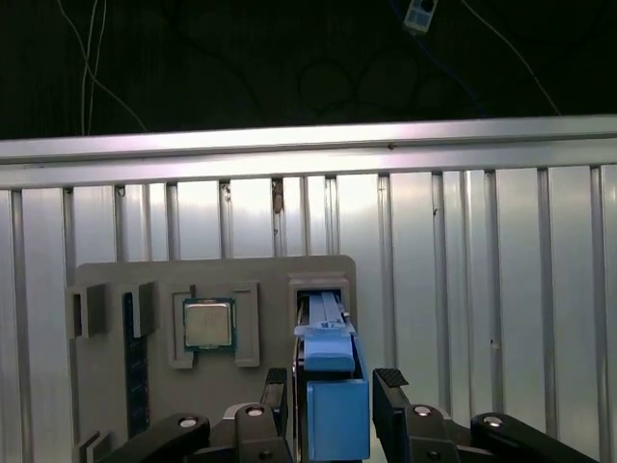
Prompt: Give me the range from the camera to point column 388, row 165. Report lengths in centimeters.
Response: The camera is 28.5 centimeters from point column 388, row 165.

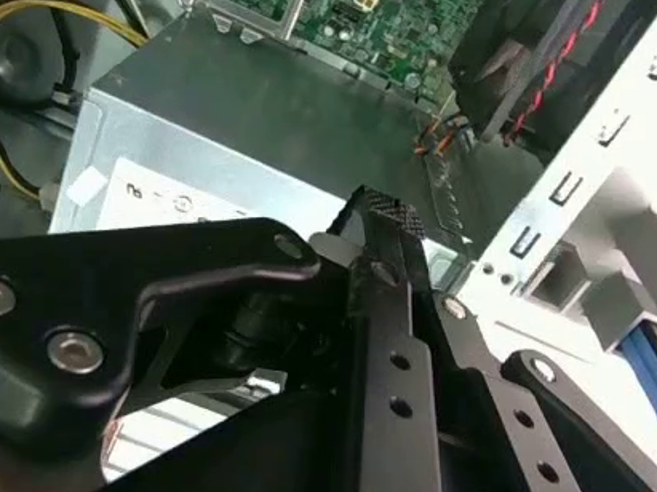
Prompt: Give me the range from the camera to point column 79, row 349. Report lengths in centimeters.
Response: The camera is 7.4 centimeters from point column 79, row 349.

